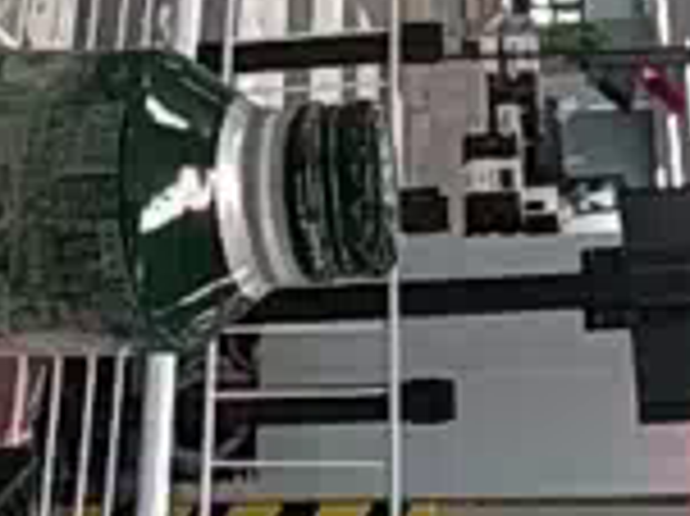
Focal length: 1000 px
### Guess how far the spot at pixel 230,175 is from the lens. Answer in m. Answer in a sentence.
Seen from the camera, the spot at pixel 230,175 lies at a depth of 0.19 m.

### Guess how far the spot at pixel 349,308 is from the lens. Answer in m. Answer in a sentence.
Seen from the camera, the spot at pixel 349,308 lies at a depth of 1.37 m.

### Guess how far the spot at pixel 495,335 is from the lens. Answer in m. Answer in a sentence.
Seen from the camera, the spot at pixel 495,335 lies at a depth of 2.09 m.

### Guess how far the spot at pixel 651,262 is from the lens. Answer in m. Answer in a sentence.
Seen from the camera, the spot at pixel 651,262 lies at a depth of 1.30 m.

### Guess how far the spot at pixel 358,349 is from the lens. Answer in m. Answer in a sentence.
Seen from the camera, the spot at pixel 358,349 lies at a depth of 2.18 m.

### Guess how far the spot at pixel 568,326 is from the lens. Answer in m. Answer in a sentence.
Seen from the camera, the spot at pixel 568,326 lies at a depth of 2.06 m.

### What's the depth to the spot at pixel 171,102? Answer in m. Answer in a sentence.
Judging by eye, the spot at pixel 171,102 is 0.19 m from the camera.

